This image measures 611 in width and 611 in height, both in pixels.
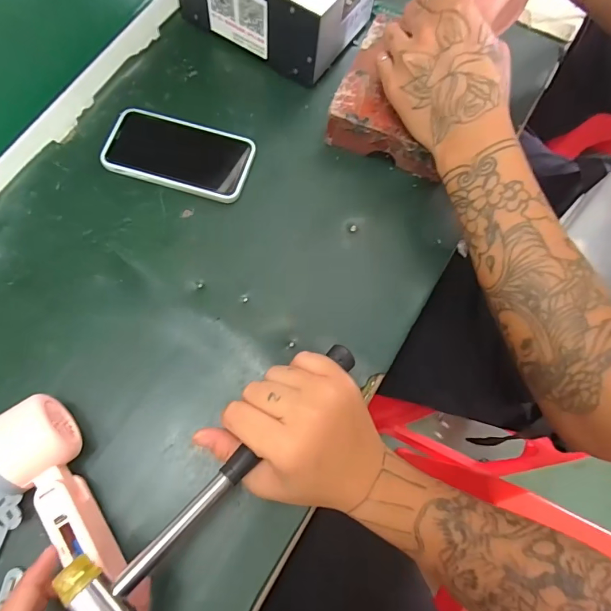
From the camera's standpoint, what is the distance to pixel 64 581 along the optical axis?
0.707 feet

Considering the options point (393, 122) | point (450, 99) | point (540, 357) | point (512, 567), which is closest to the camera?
point (512, 567)

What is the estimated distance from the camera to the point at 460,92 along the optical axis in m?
0.35

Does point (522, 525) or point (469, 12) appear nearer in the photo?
point (522, 525)

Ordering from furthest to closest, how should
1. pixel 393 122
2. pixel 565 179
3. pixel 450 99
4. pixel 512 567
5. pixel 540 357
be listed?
1. pixel 565 179
2. pixel 393 122
3. pixel 450 99
4. pixel 540 357
5. pixel 512 567

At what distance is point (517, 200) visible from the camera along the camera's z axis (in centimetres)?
33.3

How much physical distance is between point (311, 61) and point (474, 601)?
0.49 metres

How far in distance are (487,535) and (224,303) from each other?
0.891ft

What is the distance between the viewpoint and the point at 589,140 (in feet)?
3.15

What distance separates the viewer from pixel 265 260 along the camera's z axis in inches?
15.54

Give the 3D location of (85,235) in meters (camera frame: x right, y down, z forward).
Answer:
(-0.210, -0.066, 0.378)

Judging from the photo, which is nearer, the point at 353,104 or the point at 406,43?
the point at 406,43

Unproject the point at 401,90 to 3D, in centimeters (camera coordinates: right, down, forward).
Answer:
(8.0, -18.3, 37.5)

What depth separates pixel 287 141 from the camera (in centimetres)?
44.0

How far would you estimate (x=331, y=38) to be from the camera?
0.44 m

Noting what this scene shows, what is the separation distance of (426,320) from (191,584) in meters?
0.41

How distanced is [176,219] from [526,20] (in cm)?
46.4

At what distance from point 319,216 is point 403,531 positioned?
0.934 feet

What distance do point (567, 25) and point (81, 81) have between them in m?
0.55

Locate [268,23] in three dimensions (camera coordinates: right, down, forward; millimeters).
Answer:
(-40, -283, 434)

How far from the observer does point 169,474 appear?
0.32 m

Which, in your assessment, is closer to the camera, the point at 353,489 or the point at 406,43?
the point at 353,489

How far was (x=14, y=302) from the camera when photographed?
1.181 feet
